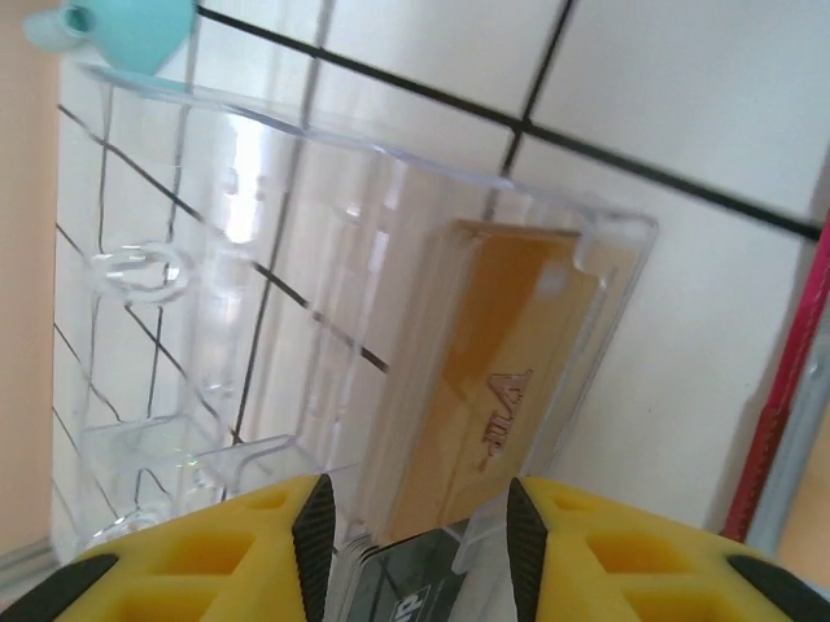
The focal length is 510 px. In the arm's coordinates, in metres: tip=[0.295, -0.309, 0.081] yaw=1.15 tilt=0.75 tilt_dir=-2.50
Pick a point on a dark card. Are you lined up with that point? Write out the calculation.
Dark card: at (413, 583)
Spot straight below the gripper: (568, 412)
Error right in the picture ≈ -0.038 m
Error up in the picture ≈ -0.057 m
Picture right, in the arm's axes = (cos(yaw), sin(yaw)) = (cos(1.15), sin(1.15)) = (0.408, 0.913)
Picture up, in the arm's axes = (-sin(yaw), cos(yaw)) = (-0.913, 0.408)
Move = error right × picture right + error up × picture up = -0.038 × (0.408, 0.913) + (-0.057) × (-0.913, 0.408) = (0.037, -0.058) m
New position = tip + move = (0.295, -0.309) + (0.037, -0.058) = (0.332, -0.367) m
Distance to move = √(0.037² + (-0.058)²) = 0.069 m
Lined up (within 0.02 m)? 0.069 ≥ 0.02, so no
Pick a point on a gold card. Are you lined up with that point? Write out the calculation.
Gold card: at (509, 376)
Spot straight below the gripper: (568, 412)
Error right in the picture ≈ -0.005 m
Error up in the picture ≈ 0.014 m
Picture right, in the arm's axes = (cos(yaw), sin(yaw)) = (cos(1.15), sin(1.15)) = (0.408, 0.913)
Picture up, in the arm's axes = (-sin(yaw), cos(yaw)) = (-0.913, 0.408)
Move = error right × picture right + error up × picture up = -0.005 × (0.408, 0.913) + 0.014 × (-0.913, 0.408) = (-0.015, 0.001) m
New position = tip + move = (0.295, -0.309) + (-0.015, 0.001) = (0.280, -0.308) m
Distance to move = √((-0.015)² + 0.001²) = 0.015 m
Lined up (within 0.02 m)? 0.015 < 0.02, so yes
